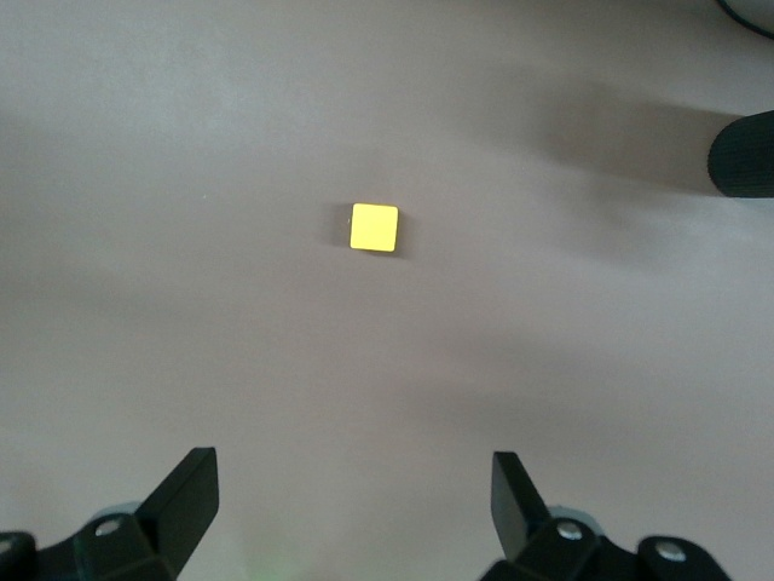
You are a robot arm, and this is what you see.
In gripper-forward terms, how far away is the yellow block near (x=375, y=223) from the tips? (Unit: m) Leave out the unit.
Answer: 0.372
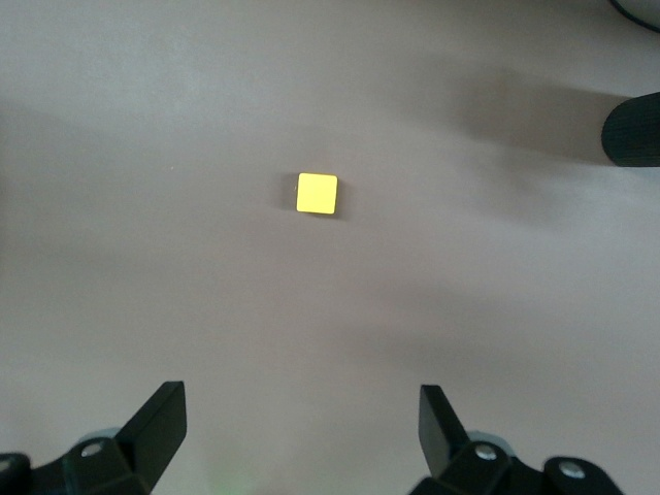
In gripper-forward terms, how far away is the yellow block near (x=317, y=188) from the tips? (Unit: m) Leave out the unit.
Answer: 0.371
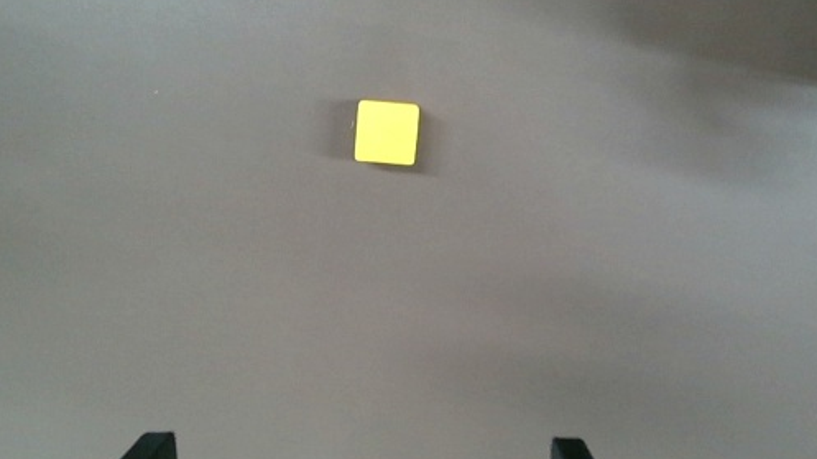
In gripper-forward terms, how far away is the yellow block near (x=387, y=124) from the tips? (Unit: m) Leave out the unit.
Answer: 0.372
